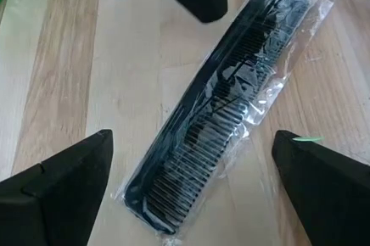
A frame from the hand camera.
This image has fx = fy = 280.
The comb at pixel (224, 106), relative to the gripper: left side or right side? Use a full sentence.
To bring the tool in line with the comb at pixel (224, 106), nudge it right.
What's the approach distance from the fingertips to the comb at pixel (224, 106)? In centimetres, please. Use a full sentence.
For the fingertips to be even with the comb at pixel (224, 106), the arm must advance 2.0 centimetres.
